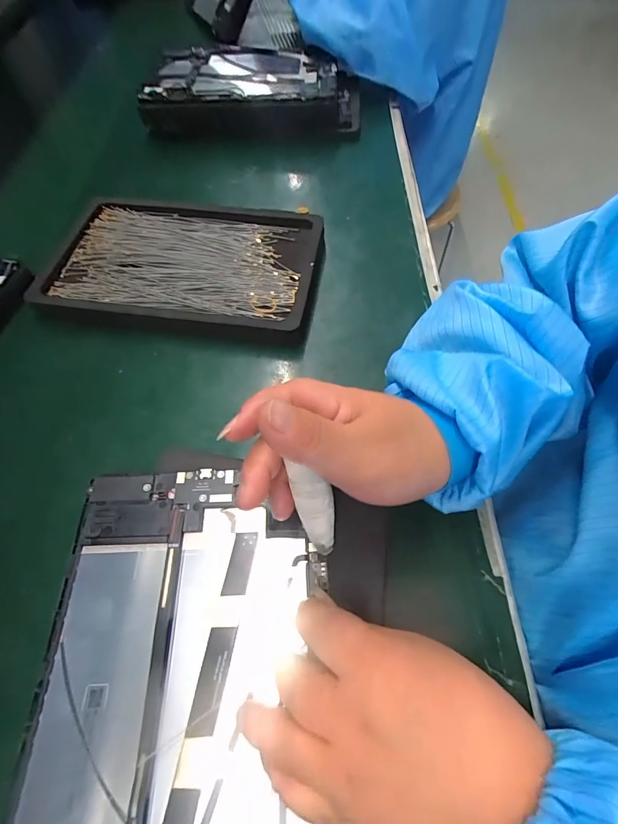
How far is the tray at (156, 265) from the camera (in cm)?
36.6
